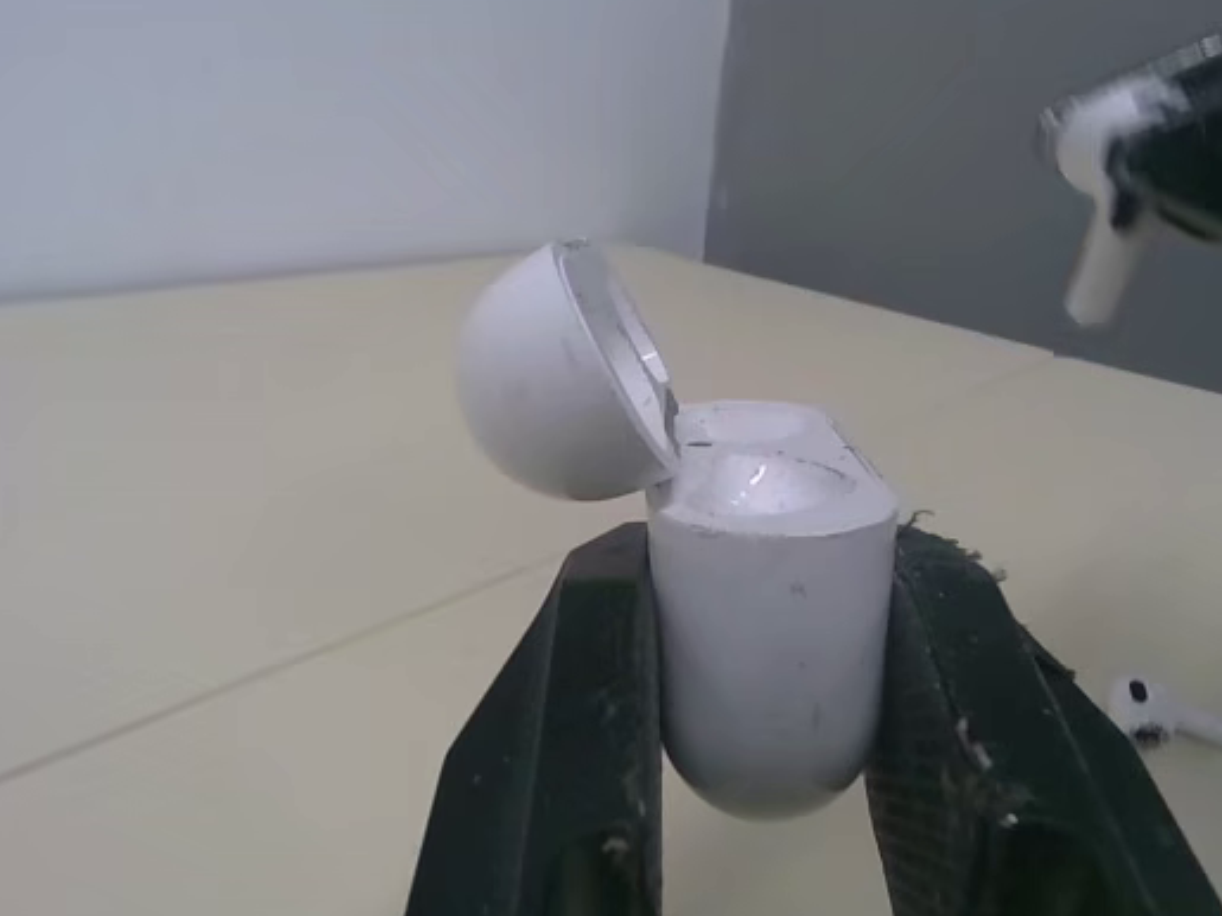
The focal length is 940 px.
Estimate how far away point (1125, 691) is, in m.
0.27
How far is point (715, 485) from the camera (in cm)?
7.6
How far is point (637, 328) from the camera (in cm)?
8.4
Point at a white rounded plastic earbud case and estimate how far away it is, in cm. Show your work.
Pixel: (772, 520)
Edge pixels: (550, 246), (864, 761)
Size in pixels = √((864 - 550)² + (761 - 246)²) = 603 px
Actual size ≈ 4.9 cm
Depth = focal length · actual size / size in pixels = 940 · 4.9 / 603 = 7.6 cm
